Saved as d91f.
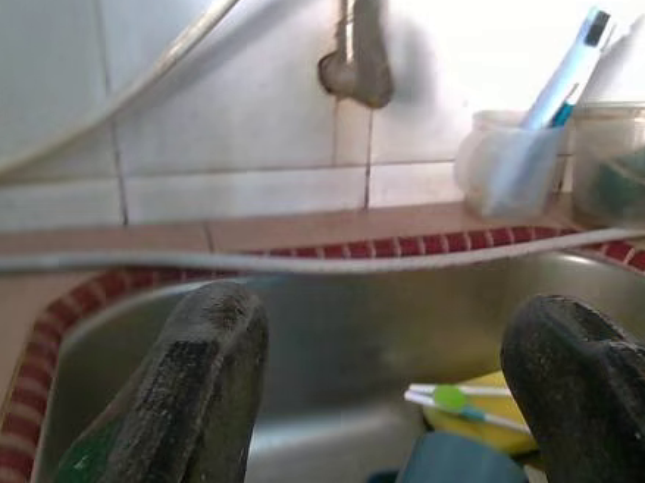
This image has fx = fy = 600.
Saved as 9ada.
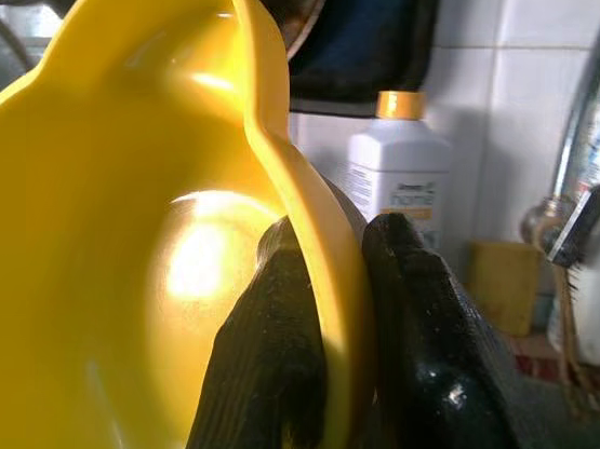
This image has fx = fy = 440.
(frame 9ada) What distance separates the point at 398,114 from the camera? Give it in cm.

37.6 cm

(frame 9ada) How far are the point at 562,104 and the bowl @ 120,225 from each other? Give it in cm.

41.6 cm

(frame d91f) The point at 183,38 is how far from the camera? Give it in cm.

38.1 cm

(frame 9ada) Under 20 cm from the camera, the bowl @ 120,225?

yes

